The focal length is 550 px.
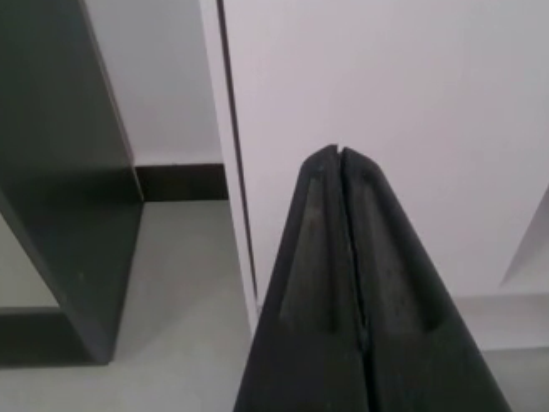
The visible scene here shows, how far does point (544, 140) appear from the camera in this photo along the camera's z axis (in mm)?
450

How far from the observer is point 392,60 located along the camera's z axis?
1.298 ft

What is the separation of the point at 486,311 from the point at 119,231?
51.1 cm

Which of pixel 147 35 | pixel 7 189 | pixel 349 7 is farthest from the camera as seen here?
pixel 147 35

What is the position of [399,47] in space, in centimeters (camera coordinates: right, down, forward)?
(9.1, -11.5, 38.7)

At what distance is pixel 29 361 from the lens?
719mm

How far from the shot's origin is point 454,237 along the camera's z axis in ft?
1.791

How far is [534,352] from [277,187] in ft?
1.495

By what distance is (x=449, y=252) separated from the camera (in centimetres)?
56.3

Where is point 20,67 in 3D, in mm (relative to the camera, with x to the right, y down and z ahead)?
(-241, -132, 522)

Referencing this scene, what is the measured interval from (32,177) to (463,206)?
0.418 meters

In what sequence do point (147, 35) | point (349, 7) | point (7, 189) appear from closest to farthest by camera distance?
point (349, 7) → point (7, 189) → point (147, 35)

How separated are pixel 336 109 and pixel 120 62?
40.4 cm

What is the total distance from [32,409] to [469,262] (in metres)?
0.560

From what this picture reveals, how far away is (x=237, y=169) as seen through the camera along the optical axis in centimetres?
48.5

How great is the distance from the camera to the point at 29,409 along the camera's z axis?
0.697 metres

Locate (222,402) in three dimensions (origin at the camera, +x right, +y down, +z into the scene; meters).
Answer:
(-0.064, 0.246, 0.690)

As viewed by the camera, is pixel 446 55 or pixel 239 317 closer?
pixel 446 55

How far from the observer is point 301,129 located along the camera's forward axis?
44.7 centimetres

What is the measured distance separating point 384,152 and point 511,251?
0.202 m

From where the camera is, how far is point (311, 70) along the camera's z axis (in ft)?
1.324

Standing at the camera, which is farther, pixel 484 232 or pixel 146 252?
pixel 146 252
